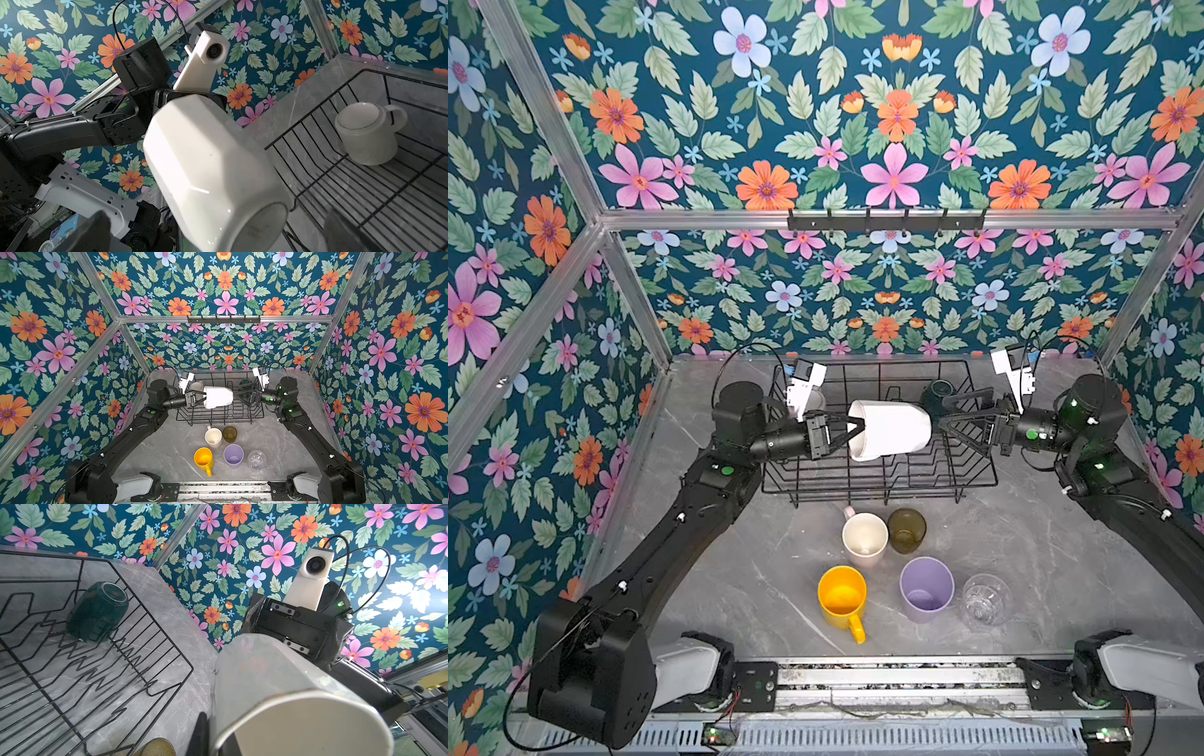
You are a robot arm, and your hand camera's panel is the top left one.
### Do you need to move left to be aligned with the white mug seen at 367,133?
no

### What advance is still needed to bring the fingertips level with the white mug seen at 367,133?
approximately 249 millimeters

